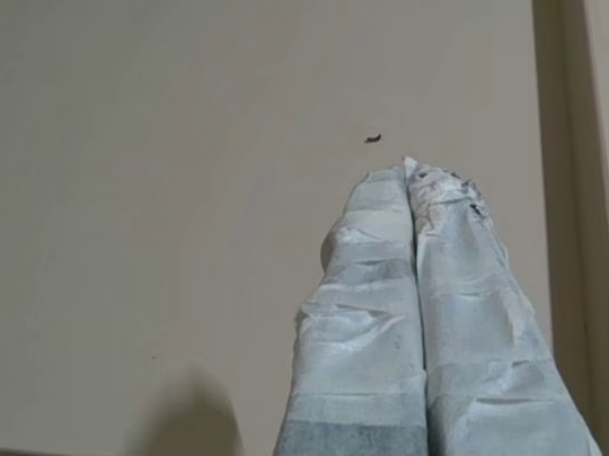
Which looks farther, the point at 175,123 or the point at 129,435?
the point at 175,123

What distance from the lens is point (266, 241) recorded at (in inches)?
9.96

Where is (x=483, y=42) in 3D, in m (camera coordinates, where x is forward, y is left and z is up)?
(0.298, -0.075, 0.078)

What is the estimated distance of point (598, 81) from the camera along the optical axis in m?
0.260

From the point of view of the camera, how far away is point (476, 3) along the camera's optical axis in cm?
31.0

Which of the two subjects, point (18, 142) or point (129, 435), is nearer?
point (129, 435)

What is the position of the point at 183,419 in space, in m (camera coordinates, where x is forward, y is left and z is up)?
(0.223, 0.037, -0.058)

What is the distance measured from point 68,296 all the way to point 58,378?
2.8cm

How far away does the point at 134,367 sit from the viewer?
23.1cm

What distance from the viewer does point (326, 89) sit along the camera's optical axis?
287 millimetres

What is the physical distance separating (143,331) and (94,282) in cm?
2.6

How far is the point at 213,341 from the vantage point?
0.235 metres

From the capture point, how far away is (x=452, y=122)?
0.913ft

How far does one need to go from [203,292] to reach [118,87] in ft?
0.319

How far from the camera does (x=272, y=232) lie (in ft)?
0.837

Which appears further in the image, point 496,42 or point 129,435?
point 496,42

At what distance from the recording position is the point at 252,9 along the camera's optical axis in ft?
1.014

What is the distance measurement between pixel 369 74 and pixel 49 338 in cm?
15.5

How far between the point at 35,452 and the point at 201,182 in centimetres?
10.4

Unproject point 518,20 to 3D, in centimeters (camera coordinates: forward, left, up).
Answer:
(30.3, -9.1, 8.9)
